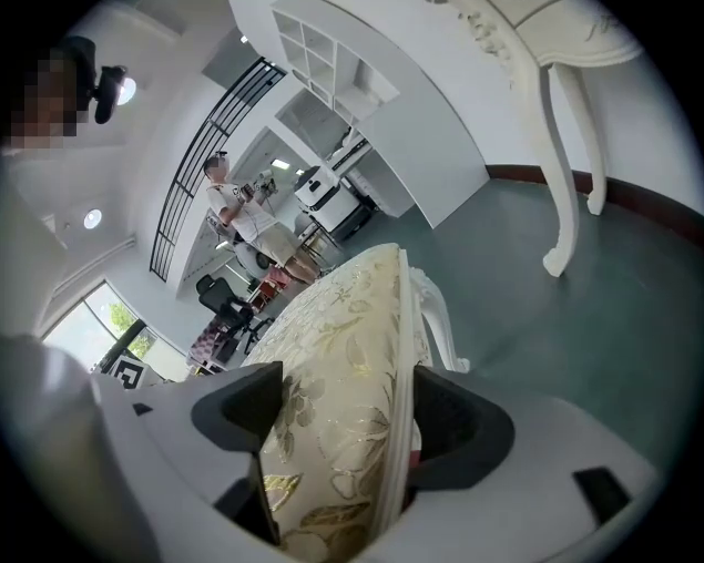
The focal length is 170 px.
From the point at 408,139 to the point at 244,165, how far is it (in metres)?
3.656

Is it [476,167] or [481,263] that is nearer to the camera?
[481,263]

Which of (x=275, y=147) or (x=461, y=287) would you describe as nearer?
(x=461, y=287)

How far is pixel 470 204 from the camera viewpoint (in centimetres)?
87.3

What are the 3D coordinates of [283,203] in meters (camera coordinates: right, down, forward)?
(-1.990, -2.284, 4.433)

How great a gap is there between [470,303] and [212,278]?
2671 millimetres

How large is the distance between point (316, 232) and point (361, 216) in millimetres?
884

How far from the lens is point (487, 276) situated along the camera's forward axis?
542mm

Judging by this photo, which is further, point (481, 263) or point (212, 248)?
point (212, 248)

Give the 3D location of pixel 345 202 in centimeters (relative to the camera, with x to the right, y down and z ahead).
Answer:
(-9.0, -110.5, 221.3)

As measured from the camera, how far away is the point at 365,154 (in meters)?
0.802

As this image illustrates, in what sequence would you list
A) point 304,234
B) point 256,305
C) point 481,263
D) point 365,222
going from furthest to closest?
1. point 256,305
2. point 304,234
3. point 365,222
4. point 481,263

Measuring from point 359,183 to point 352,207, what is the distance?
2.050ft

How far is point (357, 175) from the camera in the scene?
143.6cm

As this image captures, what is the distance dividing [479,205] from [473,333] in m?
0.782

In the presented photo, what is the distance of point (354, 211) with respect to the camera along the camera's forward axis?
7.480ft

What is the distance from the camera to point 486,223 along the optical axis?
691 mm

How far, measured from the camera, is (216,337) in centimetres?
186.0

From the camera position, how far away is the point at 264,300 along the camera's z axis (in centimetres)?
417.3

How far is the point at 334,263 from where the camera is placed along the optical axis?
2.050 metres

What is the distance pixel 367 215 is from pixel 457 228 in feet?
5.376

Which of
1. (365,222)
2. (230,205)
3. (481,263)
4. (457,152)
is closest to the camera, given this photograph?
(481,263)

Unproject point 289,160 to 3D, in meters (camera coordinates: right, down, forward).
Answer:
(-1.723, -3.418, 3.963)
